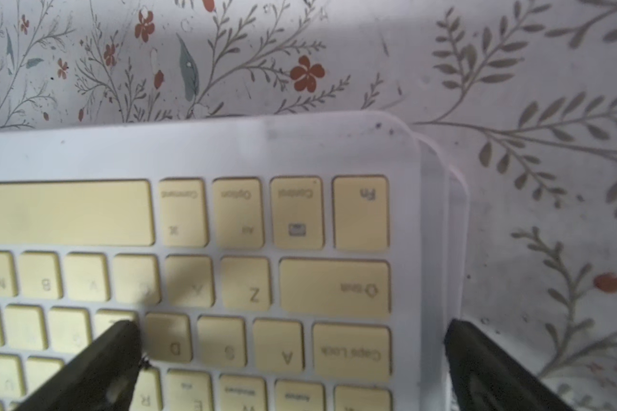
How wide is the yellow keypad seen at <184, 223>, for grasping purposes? roughly 0.014 m
